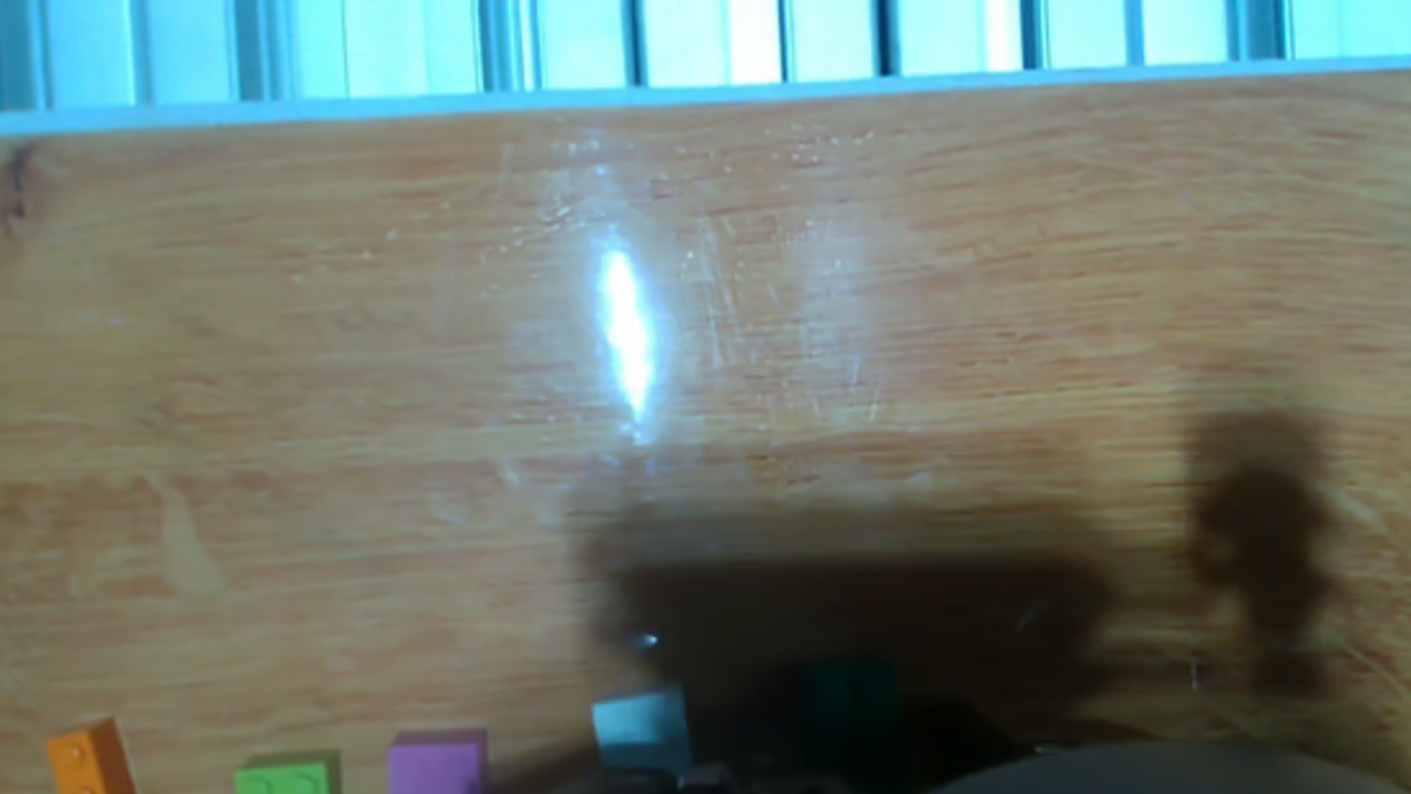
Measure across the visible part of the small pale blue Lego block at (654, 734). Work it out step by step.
Physical size ~ 1.5 cm
Edge pixels: (600, 745), (685, 728)
Size in the image = sqrt((685 - 600)**2 + (745 - 728)**2) = 87 px
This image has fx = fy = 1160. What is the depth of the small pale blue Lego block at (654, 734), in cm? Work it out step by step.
Distance from the camera = focal length * physical size / size in the image = 1160 * 1.5 / 87 = 20.0 cm
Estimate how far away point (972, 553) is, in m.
0.214
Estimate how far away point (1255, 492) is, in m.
0.214
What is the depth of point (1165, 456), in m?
0.214
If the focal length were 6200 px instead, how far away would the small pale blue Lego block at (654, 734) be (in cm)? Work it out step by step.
Distance from the camera = focal length * physical size / size in the image = 6200 * 1.5 / 87 = 106.9 cm
